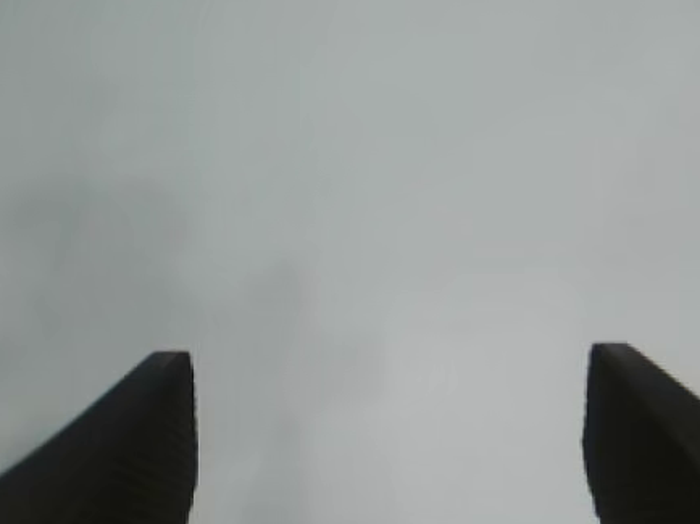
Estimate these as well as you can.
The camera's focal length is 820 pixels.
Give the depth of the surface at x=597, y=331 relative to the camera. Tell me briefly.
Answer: Roughly 37.4 centimetres from the viewpoint.
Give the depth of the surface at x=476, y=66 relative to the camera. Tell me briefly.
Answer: Roughly 46.6 centimetres from the viewpoint.
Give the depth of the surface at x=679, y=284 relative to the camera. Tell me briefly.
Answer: Roughly 38.3 centimetres from the viewpoint.
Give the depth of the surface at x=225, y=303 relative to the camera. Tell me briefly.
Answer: Roughly 39.5 centimetres from the viewpoint.
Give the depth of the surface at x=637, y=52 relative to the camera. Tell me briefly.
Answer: Roughly 46.3 centimetres from the viewpoint.
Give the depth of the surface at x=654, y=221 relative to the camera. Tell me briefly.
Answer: Roughly 40.3 centimetres from the viewpoint.
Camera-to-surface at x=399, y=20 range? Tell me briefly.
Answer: 49.3 centimetres from the camera.
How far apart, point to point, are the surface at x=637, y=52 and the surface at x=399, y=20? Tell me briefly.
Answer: Straight line: 14.1 centimetres.
